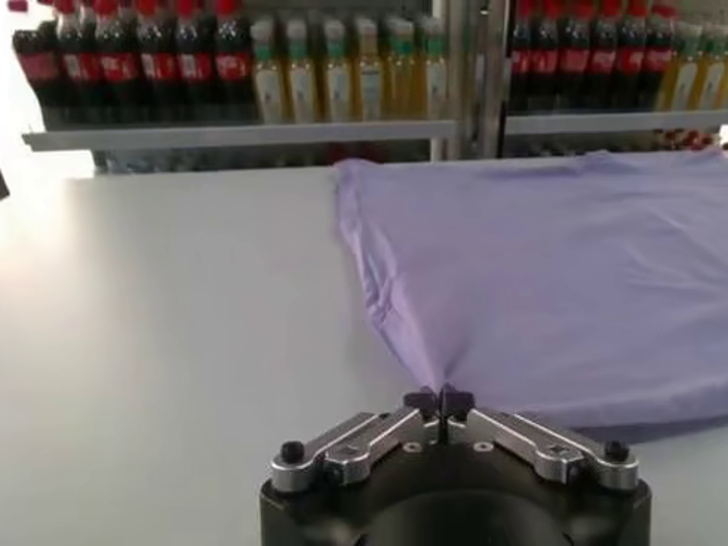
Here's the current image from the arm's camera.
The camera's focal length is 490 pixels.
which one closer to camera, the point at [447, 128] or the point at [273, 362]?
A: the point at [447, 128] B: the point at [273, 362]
B
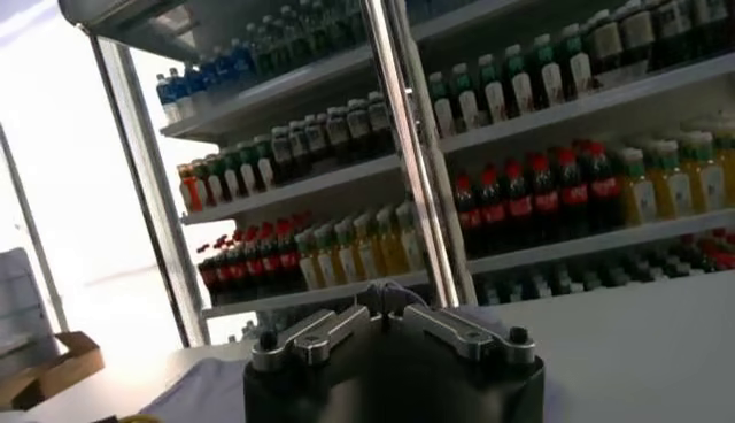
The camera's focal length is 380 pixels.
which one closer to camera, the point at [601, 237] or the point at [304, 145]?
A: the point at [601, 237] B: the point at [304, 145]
A
